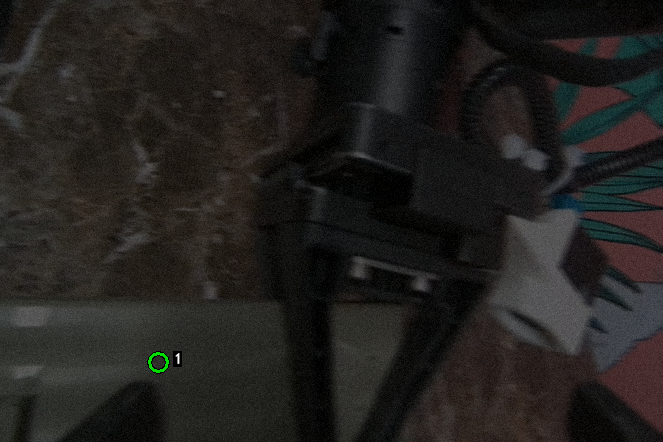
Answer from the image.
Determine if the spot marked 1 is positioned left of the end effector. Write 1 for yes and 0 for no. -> 1
